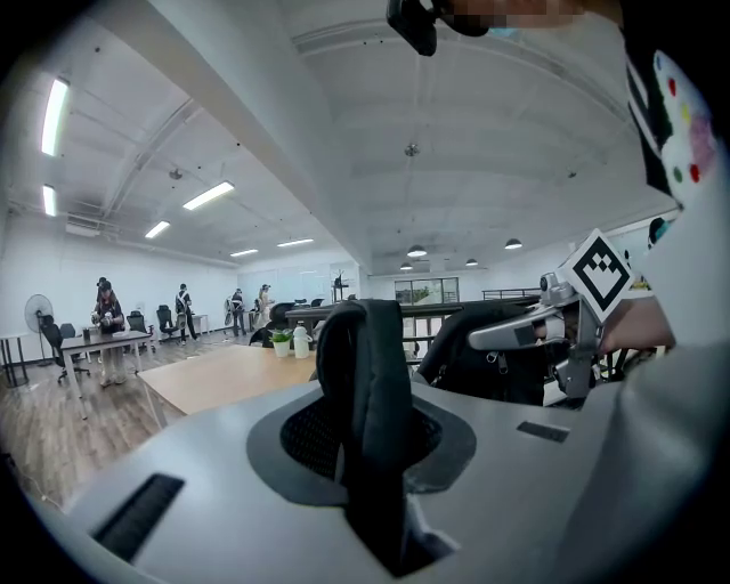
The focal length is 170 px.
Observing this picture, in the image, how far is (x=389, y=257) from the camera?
7.124 m

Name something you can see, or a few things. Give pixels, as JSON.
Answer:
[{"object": "padded shoulder strap", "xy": [367, 388]}]

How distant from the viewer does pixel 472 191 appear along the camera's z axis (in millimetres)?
3751

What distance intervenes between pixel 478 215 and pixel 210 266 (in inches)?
373.91

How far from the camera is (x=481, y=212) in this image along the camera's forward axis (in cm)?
479.1

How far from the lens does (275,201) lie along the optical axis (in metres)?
3.826

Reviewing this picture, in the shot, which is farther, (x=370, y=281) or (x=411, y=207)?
(x=370, y=281)

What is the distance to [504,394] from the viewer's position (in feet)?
0.510

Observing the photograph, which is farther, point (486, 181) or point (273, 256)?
point (273, 256)

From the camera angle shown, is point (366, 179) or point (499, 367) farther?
point (366, 179)

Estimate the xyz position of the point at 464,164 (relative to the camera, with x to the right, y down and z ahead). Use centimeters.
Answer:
(213.5, -270.6, 284.5)

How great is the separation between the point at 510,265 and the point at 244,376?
944.1cm

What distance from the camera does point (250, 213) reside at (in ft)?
13.527

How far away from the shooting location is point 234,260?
568.9cm

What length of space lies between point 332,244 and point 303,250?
1.115 meters

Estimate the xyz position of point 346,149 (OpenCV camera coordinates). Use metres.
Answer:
(-0.322, -2.555, 2.561)

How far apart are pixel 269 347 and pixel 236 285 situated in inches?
254.36

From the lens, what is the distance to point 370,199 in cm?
428.0
